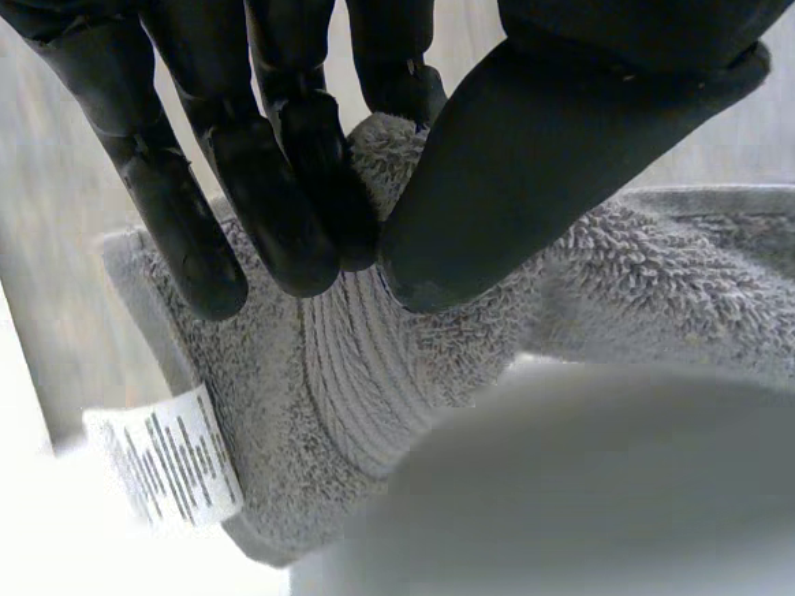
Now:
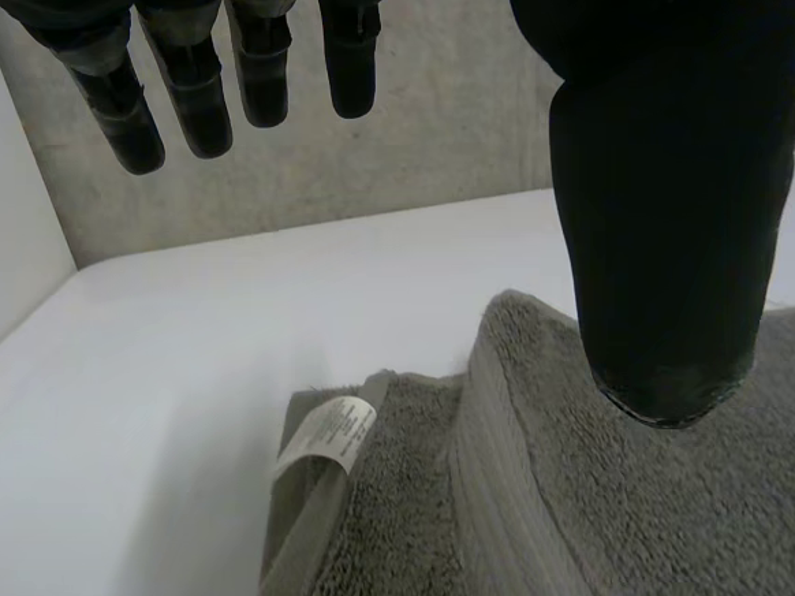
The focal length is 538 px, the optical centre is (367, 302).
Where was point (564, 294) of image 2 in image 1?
hidden
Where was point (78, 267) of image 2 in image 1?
[56, 447]
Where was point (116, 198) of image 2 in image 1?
[100, 372]
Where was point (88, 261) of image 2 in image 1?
[66, 440]
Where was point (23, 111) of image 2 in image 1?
[11, 292]
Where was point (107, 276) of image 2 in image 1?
[84, 457]
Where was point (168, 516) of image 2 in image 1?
out of view
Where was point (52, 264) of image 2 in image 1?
[26, 448]
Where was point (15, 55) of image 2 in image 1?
[8, 241]
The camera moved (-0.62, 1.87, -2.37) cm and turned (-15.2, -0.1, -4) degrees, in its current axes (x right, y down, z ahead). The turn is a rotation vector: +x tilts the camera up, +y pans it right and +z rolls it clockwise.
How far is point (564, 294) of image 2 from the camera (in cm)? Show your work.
Same point in image 1: hidden, so can't triangulate
Depth ≈ 41.3 cm
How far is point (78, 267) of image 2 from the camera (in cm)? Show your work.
Same point in image 1: (56, 447)
Lens distortion: small
Corrected for the turn = (56, 447) rotated by (15.2, 0.1, 4) degrees = (62, 280)
Disparity in x = 62 − 78 = -16 px
Pixels from centre = 62 − 367 = -305 px
Depth = (focal length × move right − pixels from centre × move ahead) ÷ disparity = (538 × (-0.62) − (-305) × (-2.37)) ÷ (-16) = (-333.56 − 722.85) ÷ (-16) = -1056.41 ÷ (-16) = 66.0 cm
